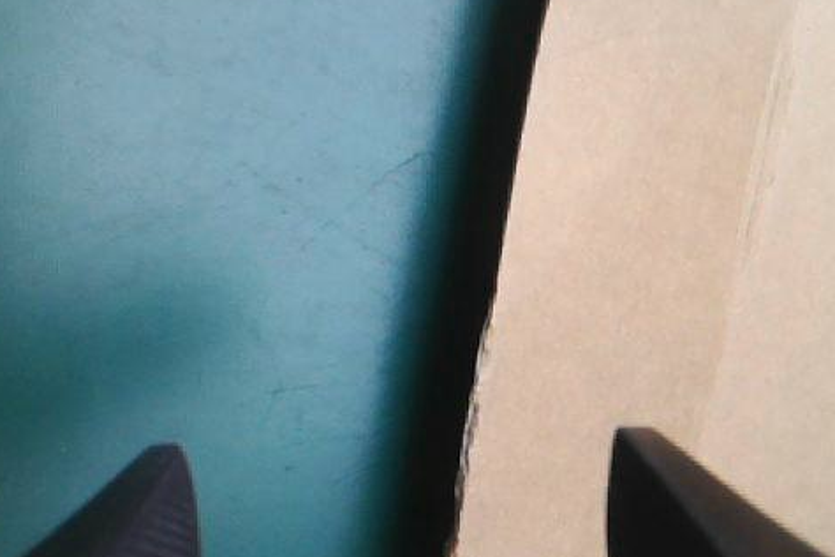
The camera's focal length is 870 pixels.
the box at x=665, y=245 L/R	Right
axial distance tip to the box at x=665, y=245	0.132 metres
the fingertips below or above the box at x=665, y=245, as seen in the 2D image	Below
